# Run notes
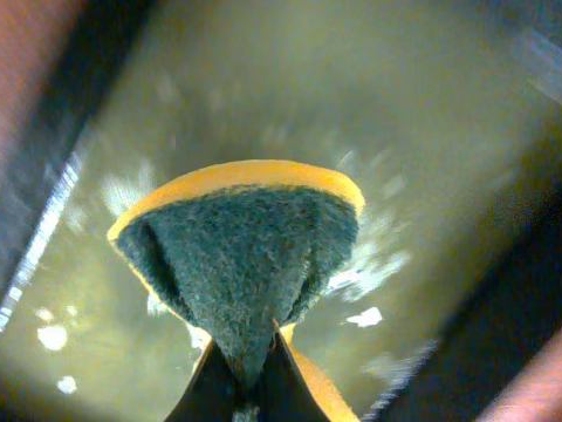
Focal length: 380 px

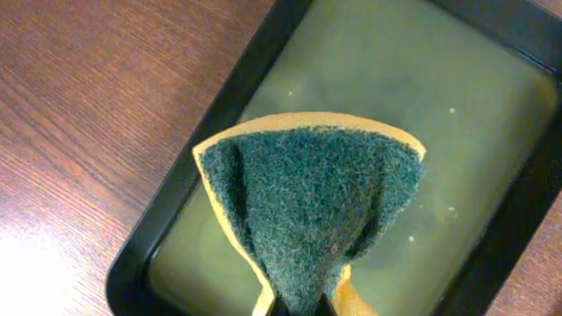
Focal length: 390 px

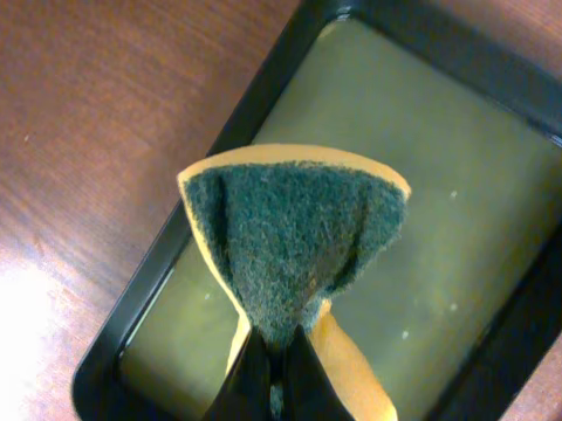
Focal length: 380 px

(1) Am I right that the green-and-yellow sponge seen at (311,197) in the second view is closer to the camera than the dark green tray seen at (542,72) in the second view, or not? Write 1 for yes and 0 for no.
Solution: 1
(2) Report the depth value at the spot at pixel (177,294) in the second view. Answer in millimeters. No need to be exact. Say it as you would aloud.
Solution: two hundred forty-eight millimetres
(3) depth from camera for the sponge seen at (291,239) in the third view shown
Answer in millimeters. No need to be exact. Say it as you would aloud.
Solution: eighty-seven millimetres
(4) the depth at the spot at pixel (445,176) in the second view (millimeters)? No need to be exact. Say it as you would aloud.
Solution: two hundred forty-one millimetres
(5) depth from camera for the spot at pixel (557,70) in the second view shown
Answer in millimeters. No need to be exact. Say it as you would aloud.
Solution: two hundred thirty-six millimetres
